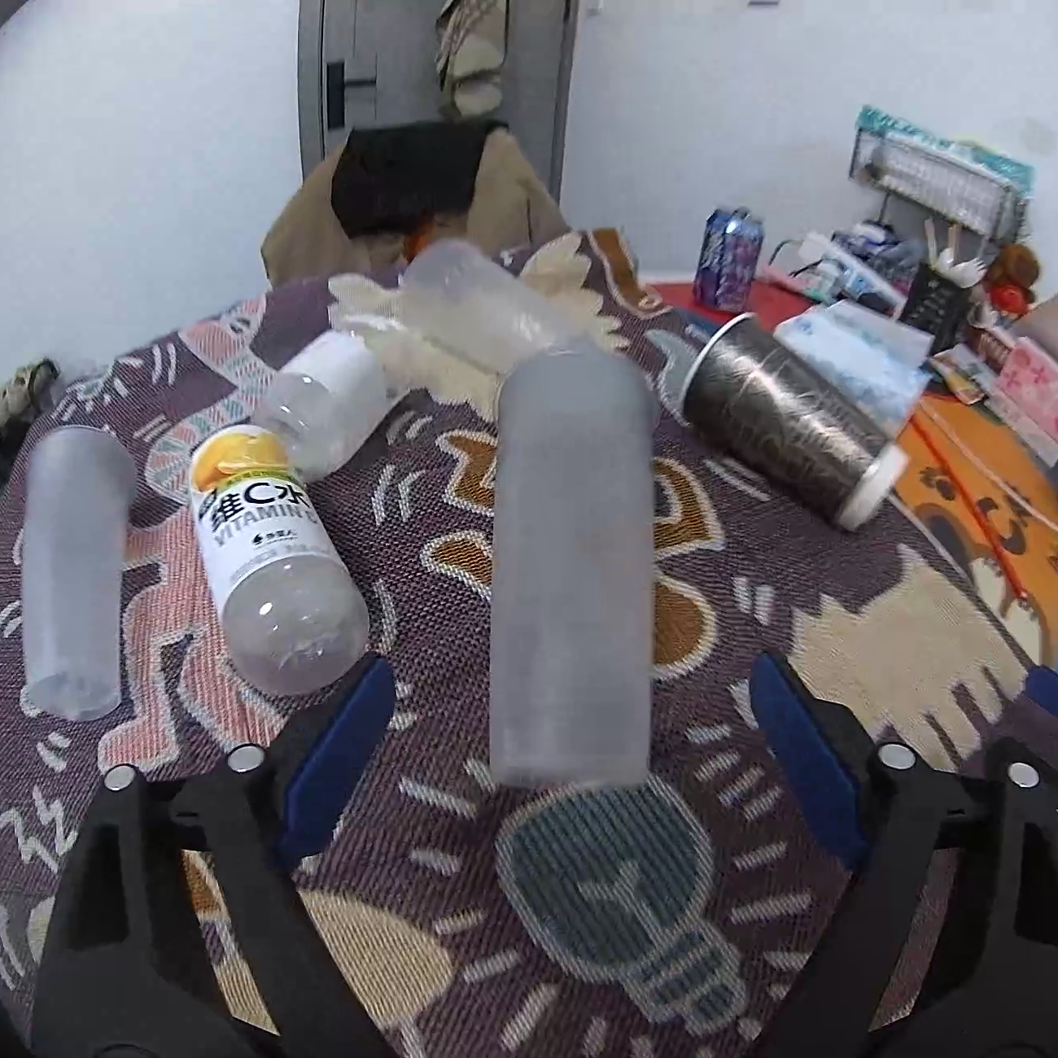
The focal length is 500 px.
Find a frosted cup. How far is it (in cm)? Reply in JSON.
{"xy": [576, 417], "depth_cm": 21.8}
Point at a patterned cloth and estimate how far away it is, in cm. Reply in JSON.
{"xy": [653, 920], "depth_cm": 14.3}
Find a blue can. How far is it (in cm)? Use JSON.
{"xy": [734, 237], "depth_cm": 43.8}
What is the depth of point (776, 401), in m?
0.267
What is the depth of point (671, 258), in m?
1.214
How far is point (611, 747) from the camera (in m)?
0.145
